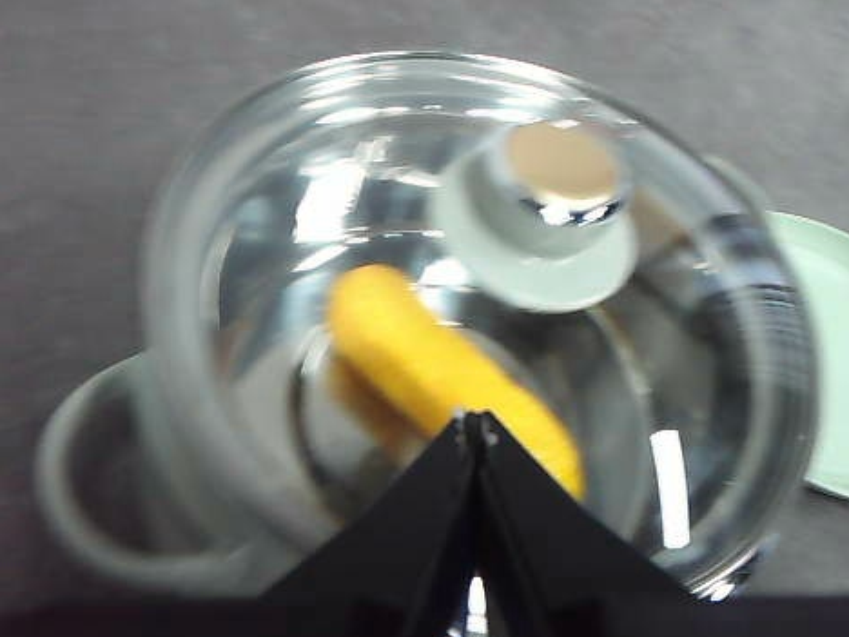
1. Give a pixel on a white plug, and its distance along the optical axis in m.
This image doesn't seem to have a white plug in it.
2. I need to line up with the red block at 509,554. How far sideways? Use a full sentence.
There isn't a red block in this view.
